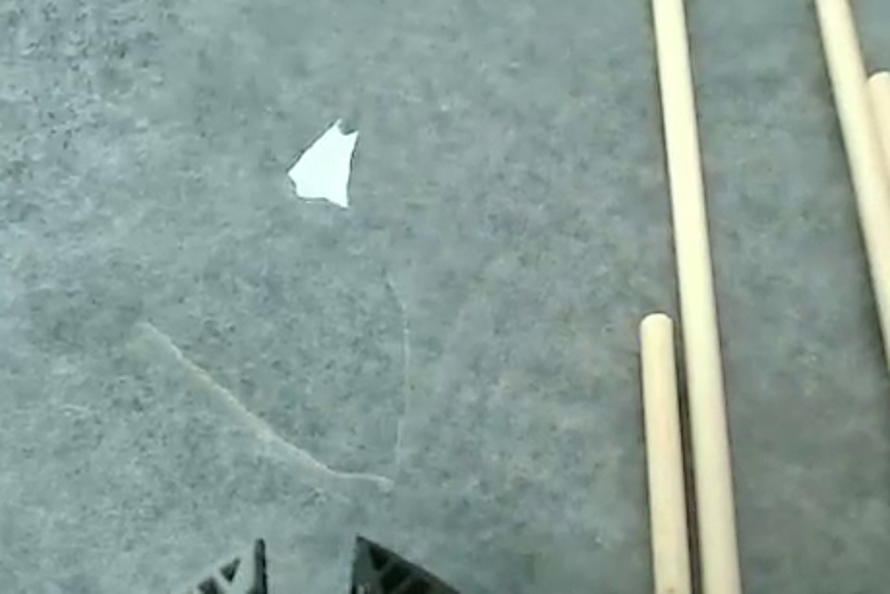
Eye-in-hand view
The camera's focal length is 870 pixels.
<question>What would you say the width of the small paper scrap at column 324, row 161 is? (Unit: mm) Return JSON.</question>
<answer>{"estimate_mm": 11}</answer>
<question>How far away from the viewer does the small paper scrap at column 324, row 161 sit? (Unit: mm) Return JSON.</question>
<answer>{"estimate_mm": 179}</answer>
